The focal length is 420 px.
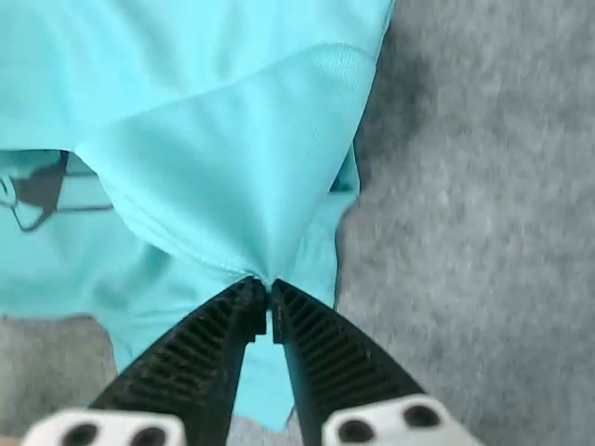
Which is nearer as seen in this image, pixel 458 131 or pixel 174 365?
pixel 174 365

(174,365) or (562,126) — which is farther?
(562,126)

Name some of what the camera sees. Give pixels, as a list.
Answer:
- teal shirt (223, 158)

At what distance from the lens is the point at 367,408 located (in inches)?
3.01

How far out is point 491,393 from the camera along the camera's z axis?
0.872ft

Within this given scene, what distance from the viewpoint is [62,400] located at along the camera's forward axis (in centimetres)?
28.6

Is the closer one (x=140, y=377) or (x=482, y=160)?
(x=140, y=377)

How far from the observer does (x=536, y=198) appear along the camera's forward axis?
226mm

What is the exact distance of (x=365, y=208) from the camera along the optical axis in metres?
0.236

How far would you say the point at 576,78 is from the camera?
8.12 inches

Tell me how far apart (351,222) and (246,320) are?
5.30 inches

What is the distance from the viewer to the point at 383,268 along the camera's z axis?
0.246m

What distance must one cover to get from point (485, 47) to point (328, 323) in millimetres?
170

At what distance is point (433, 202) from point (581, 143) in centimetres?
7.7

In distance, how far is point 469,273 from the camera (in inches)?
9.55

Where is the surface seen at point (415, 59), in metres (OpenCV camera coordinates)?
(0.061, -0.079, 0.210)

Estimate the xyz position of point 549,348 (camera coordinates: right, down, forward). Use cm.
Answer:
(15.5, 7.9, 25.4)
